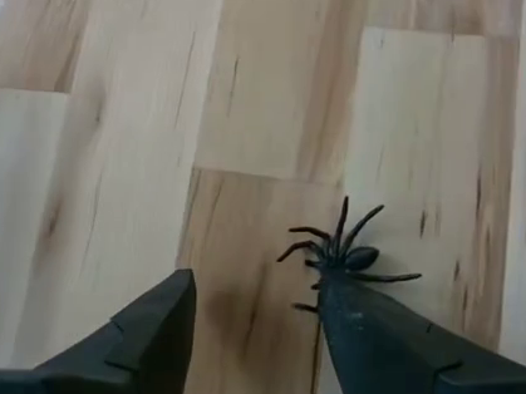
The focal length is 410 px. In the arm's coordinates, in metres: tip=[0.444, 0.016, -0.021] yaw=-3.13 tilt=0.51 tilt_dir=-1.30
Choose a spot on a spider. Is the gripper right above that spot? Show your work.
Spider: at (340, 257)
Going straight down, the gripper lands at: (264, 291)
Error right in the image ~ 0.019 m
Error up in the image ~ 0.008 m
Image right, in the arm's axes = (cos(yaw), sin(yaw)) = (cos(-3.13), sin(-3.13)) = (-1.000, -0.012)
Image up, in the arm's axes = (-sin(yaw), cos(yaw)) = (0.012, -1.000)
Move = error right * image right + error up * image up = 0.019 * (-1.000, -0.012) + 0.008 * (0.012, -1.000) = (-0.019, -0.008) m
Target = tip + move = (0.444, 0.016) + (-0.019, -0.008) = (0.425, 0.008) m
Length of the move = sqrt((-0.019)**2 + (-0.008)**2) = 0.021 m
Lined up (within 0.02 m)? 0.021 >= 0.02, so no
